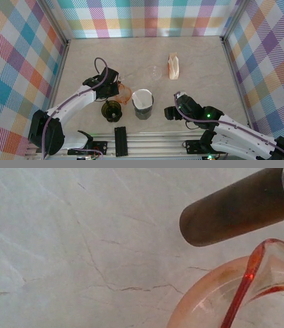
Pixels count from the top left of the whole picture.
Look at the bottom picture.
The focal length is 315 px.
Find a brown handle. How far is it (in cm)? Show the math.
Location: (236, 214)
Opposite edges: (231, 184), (249, 231)
Size in pixels = sqrt((249 - 231)**2 + (231 - 184)**2) = 50 px
Real size ~ 2.1 cm
Depth = focal length * real size / size in pixels = 315 * 2.1 / 50 = 13.2 cm
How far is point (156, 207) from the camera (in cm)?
18.5
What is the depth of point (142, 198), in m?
0.184
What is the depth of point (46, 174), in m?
0.175
